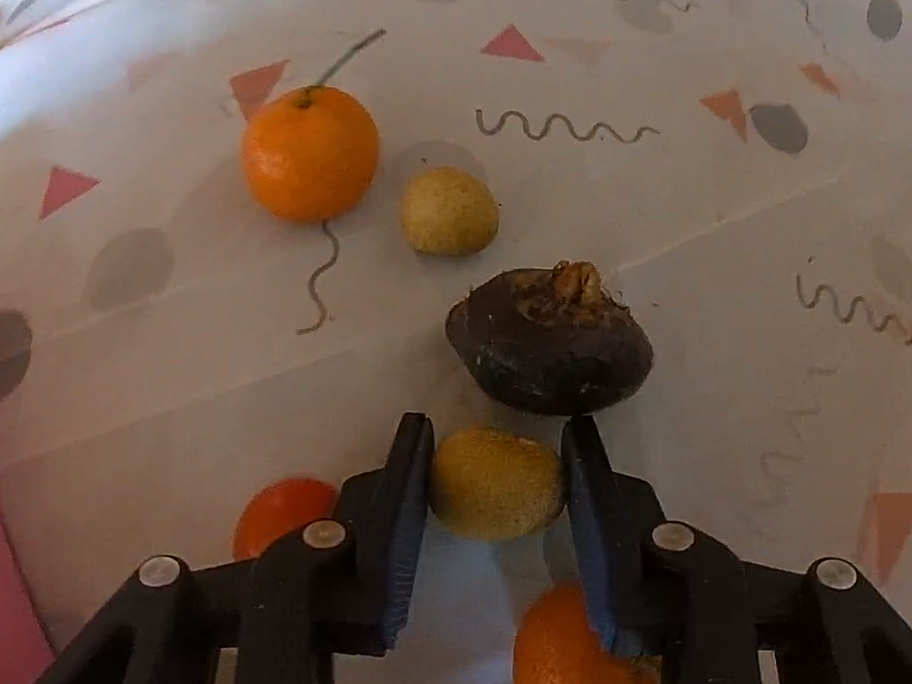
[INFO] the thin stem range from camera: 202 mm
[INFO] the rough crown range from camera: 124 mm
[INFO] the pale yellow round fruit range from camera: 148 mm
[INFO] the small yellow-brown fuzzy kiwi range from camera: 104 mm
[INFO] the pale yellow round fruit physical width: 28 mm
